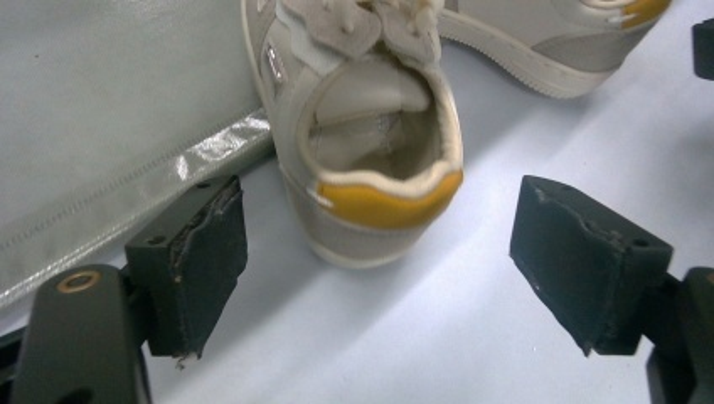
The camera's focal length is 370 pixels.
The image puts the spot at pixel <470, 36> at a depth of 0.207 m.
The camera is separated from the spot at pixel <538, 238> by 0.089 m.
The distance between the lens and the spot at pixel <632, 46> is 0.174 m.
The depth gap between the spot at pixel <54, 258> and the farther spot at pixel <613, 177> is 0.054 m.
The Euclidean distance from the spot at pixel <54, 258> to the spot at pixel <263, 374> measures 0.099 m.
